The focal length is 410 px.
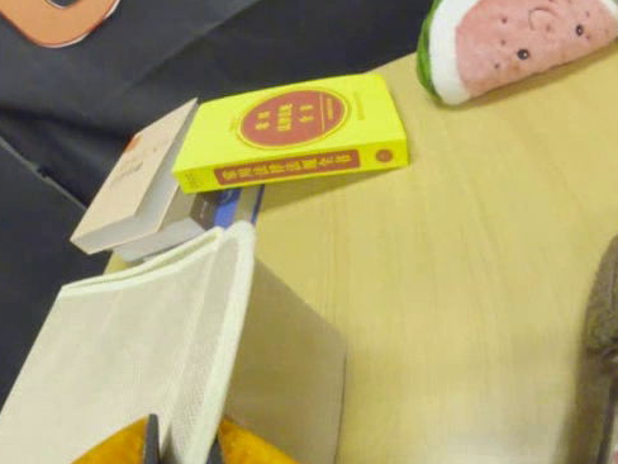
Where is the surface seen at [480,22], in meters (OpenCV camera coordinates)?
(0.209, -0.254, 0.359)

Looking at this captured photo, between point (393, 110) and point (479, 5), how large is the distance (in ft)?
0.622

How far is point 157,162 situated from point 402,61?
43.6cm

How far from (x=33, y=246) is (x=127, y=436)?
3.245ft

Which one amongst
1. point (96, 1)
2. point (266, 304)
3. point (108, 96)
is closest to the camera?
point (266, 304)

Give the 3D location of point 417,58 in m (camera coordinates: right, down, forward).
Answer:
(0.151, -0.242, 0.458)

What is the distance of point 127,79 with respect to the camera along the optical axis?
74.1cm

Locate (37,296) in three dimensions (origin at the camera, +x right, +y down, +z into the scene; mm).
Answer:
(-678, 191, 858)

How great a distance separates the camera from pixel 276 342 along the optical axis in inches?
8.49

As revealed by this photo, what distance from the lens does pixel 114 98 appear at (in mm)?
773

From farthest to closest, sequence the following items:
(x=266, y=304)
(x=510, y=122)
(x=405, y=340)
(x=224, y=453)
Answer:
1. (x=510, y=122)
2. (x=405, y=340)
3. (x=266, y=304)
4. (x=224, y=453)

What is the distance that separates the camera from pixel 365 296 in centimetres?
36.2

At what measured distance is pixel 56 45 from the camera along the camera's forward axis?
0.662 m

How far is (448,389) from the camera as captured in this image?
261 mm

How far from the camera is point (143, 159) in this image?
0.558 m

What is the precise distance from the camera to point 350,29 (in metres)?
0.662

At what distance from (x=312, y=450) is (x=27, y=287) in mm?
938

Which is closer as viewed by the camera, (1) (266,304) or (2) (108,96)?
(1) (266,304)

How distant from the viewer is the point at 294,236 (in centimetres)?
46.6

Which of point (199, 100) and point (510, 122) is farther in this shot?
point (199, 100)

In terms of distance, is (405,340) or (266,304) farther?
(405,340)

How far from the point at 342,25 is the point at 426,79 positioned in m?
0.304

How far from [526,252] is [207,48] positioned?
683 mm
